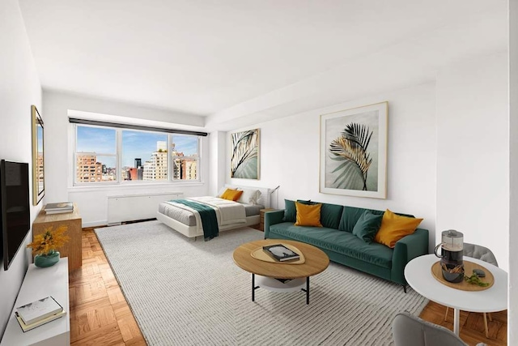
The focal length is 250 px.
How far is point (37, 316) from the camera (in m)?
1.616
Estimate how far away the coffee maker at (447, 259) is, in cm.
153.1
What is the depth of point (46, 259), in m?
2.449
